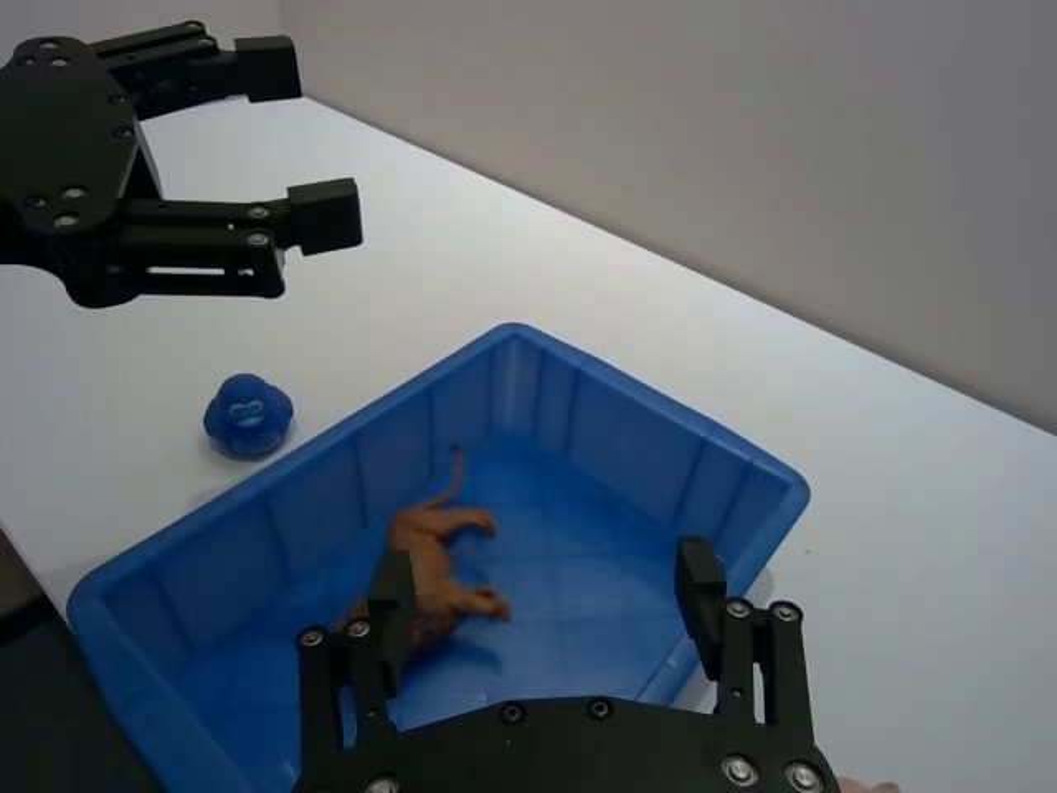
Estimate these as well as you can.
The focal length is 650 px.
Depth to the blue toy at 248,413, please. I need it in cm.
~34.2 centimetres
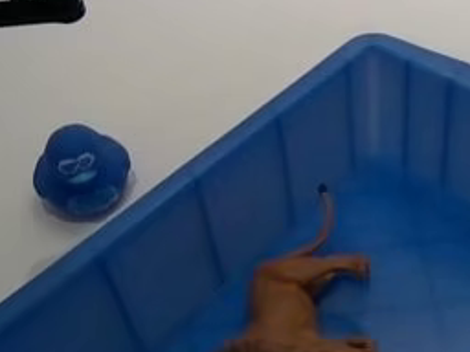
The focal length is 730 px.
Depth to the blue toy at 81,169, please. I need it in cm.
~33.5 centimetres
